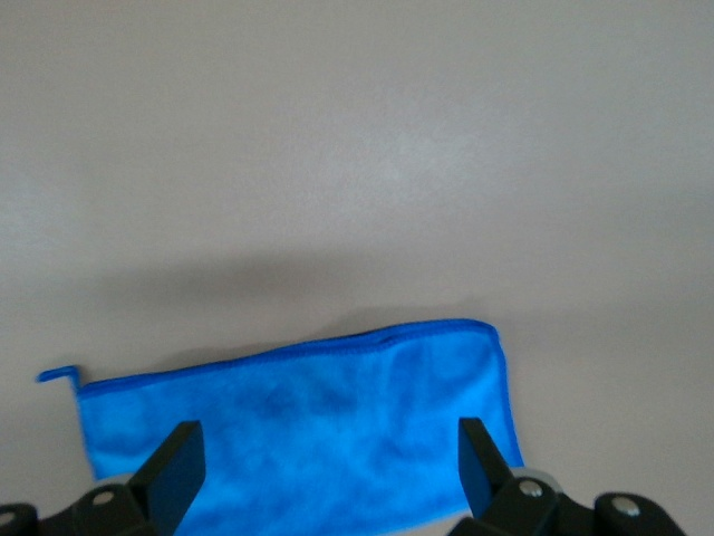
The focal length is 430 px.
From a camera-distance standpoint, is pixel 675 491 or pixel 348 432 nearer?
pixel 348 432

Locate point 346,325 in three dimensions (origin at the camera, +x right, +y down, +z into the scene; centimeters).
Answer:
(-0.9, 3.8, 29.5)

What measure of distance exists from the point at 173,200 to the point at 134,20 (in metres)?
0.11

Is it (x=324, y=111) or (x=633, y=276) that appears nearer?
(x=324, y=111)

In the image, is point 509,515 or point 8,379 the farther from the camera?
point 8,379

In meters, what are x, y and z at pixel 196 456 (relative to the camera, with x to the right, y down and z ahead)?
(-0.055, 0.062, 0.144)

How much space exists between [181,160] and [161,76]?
2.08 inches

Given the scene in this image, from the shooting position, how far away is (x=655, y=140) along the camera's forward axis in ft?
0.95

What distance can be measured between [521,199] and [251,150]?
0.595 ft

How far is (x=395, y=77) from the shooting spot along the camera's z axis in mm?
277

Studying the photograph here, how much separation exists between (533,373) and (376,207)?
0.16 m

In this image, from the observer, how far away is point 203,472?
15.0 cm

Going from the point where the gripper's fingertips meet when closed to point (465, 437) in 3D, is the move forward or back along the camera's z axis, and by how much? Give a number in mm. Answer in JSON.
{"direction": "back", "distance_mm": 28}

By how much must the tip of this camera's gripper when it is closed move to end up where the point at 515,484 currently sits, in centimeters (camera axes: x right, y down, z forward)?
(5.0, -0.6, -5.7)

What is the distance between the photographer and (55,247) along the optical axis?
27.8 centimetres

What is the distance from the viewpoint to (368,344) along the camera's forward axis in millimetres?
291

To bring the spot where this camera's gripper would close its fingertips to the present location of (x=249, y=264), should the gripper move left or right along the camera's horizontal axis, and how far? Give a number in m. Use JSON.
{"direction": "left", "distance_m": 0.062}

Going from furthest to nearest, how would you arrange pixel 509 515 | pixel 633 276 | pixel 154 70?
pixel 633 276
pixel 154 70
pixel 509 515

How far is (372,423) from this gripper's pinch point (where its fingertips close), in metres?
0.14

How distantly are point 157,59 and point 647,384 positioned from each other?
40.0cm

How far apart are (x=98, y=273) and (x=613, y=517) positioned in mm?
299

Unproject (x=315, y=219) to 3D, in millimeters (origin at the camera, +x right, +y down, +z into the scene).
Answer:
(-29, -33, 285)

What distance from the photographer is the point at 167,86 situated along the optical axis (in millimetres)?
271

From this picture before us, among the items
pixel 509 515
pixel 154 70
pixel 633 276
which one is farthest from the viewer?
pixel 633 276

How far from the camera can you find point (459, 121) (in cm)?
28.2

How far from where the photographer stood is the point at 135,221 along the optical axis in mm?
279

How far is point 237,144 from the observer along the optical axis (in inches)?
10.90
